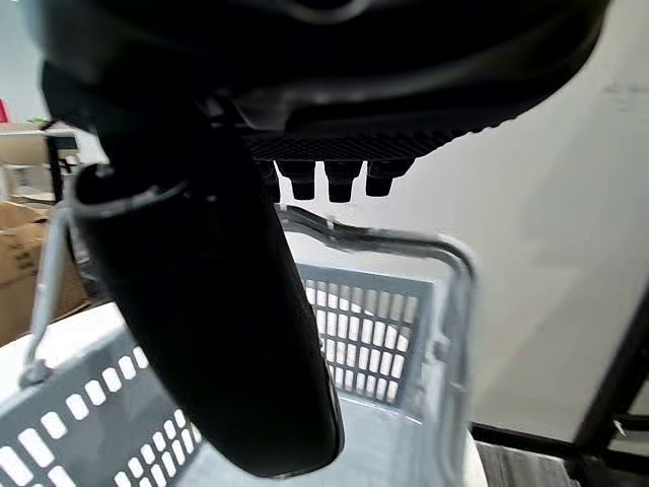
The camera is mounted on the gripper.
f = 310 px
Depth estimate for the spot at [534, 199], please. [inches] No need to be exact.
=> 20 inches
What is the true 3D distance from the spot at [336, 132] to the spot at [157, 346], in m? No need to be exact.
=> 0.05 metres
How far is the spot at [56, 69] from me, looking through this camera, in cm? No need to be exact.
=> 4 centimetres
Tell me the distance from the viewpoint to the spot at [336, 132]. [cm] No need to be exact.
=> 6 centimetres
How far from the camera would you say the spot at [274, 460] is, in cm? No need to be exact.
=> 7 centimetres
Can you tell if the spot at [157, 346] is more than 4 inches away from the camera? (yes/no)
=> no
